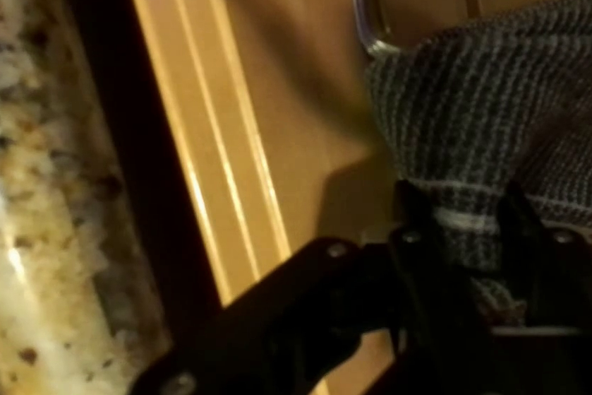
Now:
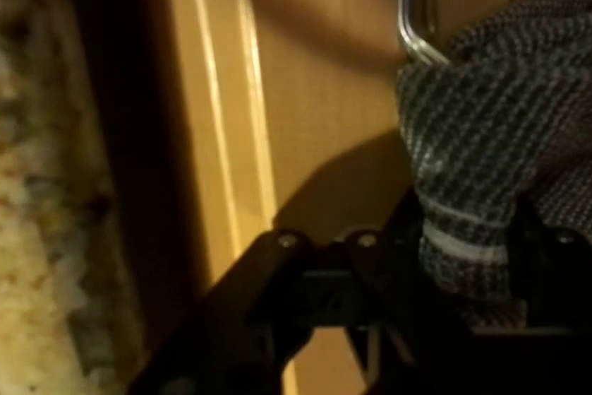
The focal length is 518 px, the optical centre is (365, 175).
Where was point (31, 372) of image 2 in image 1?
[65, 329]
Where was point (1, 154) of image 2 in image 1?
[31, 131]
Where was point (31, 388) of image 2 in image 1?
[66, 345]
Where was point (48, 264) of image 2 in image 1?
[73, 227]
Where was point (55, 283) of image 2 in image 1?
[80, 244]
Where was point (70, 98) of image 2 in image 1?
[82, 94]
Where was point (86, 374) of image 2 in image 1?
[113, 334]
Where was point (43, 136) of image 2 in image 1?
[62, 119]
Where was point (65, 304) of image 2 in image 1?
[89, 265]
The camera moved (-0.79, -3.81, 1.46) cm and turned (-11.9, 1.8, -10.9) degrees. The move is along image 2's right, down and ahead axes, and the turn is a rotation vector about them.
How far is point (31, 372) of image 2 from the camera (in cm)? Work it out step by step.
Same point in image 1: (65, 329)
Lens distortion: small
Without the rotation = (65, 329) rotated by (11.9, -1.8, 10.9) degrees = (38, 160)
Parallax in y = 160 - 372 = -212 px
Pixels from centre = 160 - 175 = -15 px
Depth = (focal length × move down - pixels from centre × move ahead) / parallax = (518 × (-3.81) - (-15) × 1.46) / (-212) = (-1973.58 - (-21.9)) / (-212) = -1951.68 / (-212) = 9.2 cm
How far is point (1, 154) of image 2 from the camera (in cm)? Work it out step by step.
Same point in image 1: (31, 131)
Lens distortion: small
Without the rotation = (31, 131) rotated by (11.9, -1.8, 10.9) degrees = (15, -53)
Parallax in y = -53 - 154 = -207 px
Pixels from centre = -53 - 175 = -228 px
Depth = (focal length × move down - pixels from centre × move ahead) / parallax = (518 × (-3.81) - (-228) × 1.46) / (-207) = (-1973.58 - (-332.88)) / (-207) = -1640.7 / (-207) = 7.9 cm
